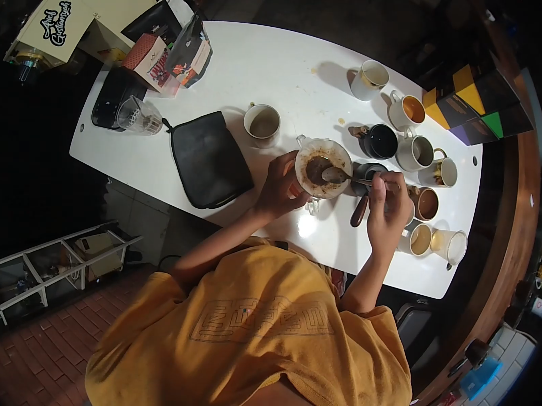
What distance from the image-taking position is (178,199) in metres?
0.489

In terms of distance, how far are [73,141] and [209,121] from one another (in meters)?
0.622

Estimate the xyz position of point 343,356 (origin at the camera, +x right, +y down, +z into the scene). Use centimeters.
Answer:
(9.0, 17.8, 18.3)

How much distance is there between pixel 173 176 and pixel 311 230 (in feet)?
1.215

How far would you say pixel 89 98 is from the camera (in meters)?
0.492

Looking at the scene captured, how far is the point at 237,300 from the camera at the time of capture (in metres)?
0.260

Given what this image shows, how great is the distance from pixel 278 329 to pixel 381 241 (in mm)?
182

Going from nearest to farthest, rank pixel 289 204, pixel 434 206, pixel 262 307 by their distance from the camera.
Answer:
pixel 262 307 < pixel 289 204 < pixel 434 206

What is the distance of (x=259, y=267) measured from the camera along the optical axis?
0.342 metres

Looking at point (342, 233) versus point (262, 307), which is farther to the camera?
point (342, 233)

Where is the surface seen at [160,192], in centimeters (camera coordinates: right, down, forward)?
(-29.1, -2.8, 49.4)

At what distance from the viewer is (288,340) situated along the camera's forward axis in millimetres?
201

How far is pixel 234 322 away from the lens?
21.8 cm

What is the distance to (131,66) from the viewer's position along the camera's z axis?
1.054 ft

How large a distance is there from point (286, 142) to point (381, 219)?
29.9cm

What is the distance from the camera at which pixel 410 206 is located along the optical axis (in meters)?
0.238

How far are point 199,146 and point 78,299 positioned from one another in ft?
4.041

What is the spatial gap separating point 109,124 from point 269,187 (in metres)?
0.526

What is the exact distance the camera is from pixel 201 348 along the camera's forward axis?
0.567 ft

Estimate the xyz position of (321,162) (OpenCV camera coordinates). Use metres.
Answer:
(0.088, -0.069, 0.350)

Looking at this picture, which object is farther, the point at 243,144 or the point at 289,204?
the point at 243,144

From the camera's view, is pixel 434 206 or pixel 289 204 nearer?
pixel 289 204

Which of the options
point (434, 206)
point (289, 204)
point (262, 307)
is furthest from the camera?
point (434, 206)
